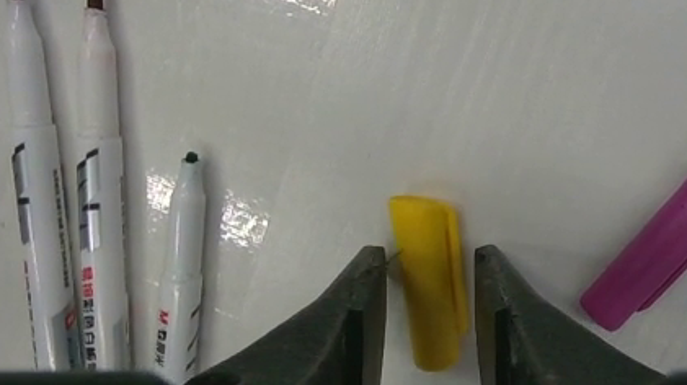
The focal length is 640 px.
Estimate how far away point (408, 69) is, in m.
0.143
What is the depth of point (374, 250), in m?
0.141
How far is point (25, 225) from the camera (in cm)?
15.4
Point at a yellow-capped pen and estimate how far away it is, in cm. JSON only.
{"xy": [425, 222], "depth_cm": 14.2}
